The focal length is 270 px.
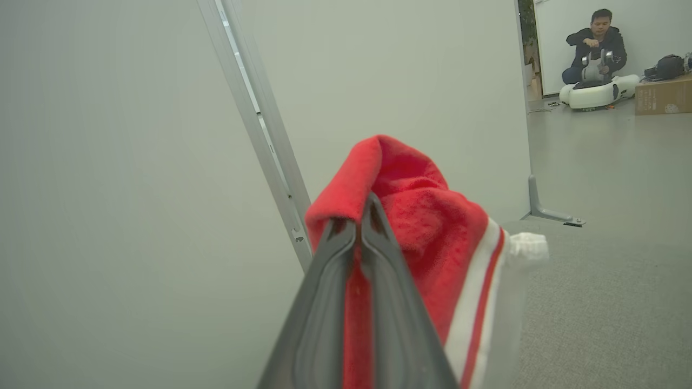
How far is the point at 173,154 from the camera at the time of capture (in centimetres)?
49.0

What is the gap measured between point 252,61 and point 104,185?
0.363 metres

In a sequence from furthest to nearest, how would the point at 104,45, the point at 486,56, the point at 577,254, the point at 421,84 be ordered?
the point at 486,56
the point at 421,84
the point at 577,254
the point at 104,45

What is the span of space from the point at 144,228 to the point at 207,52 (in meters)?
0.360

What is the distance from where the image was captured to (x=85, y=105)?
41.5 centimetres

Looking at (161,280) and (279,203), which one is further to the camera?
(279,203)

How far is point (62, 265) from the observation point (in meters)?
0.406

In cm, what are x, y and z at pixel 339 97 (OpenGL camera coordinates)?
(-1.8, 22.8, -67.6)

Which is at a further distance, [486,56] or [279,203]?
[486,56]

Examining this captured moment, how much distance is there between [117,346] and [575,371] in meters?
0.717

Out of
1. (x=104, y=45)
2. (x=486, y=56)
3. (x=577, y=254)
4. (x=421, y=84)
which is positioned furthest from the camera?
(x=486, y=56)

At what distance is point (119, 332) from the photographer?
45.3 centimetres

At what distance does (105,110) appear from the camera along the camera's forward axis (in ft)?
1.413

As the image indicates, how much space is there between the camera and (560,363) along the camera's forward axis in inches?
12.80

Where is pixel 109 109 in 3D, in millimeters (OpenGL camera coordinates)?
(-406, 131, -434)

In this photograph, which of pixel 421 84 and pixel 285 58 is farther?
pixel 421 84

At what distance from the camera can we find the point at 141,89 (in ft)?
1.504

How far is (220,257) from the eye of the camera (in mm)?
545

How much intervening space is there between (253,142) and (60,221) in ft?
1.137

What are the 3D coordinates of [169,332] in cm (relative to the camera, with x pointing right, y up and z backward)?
(-34.7, -28.6, -49.9)

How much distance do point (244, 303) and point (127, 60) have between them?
1.725 feet

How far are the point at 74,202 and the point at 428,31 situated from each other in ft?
2.660

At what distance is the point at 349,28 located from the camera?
1.917 feet
